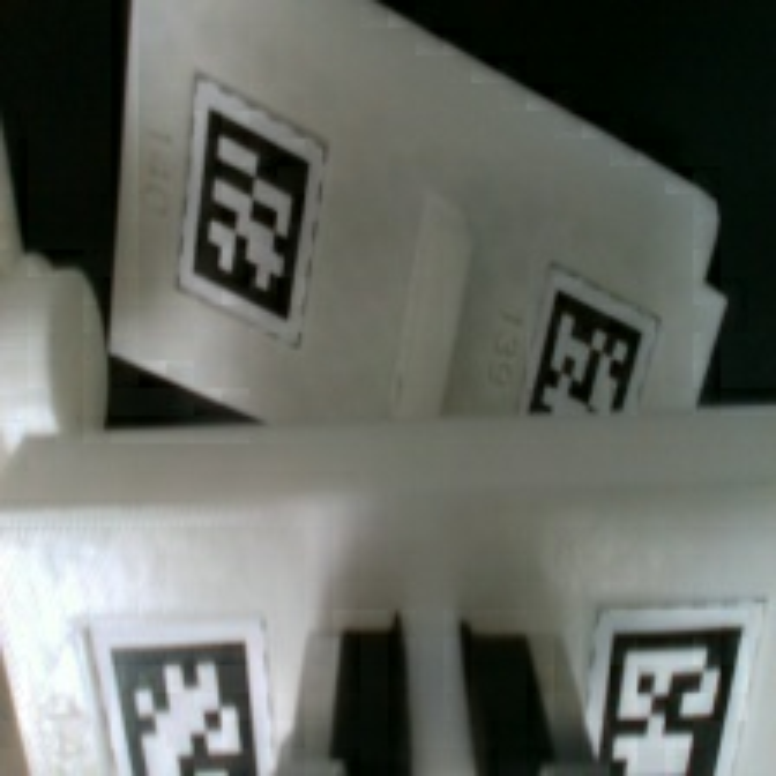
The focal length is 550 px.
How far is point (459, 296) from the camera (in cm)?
9.8
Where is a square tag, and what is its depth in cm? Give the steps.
Pixel: (254, 178)
Edge pixels: (189, 207), (316, 218)
Size in the image = sqrt((316 - 189)**2 + (218 - 207)**2) = 127 px
Real size ~ 2.6 cm
Depth = focal length * real size / size in the image = 550 * 2.6 / 127 = 11.3 cm
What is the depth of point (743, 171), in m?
0.127
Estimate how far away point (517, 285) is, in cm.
11.6
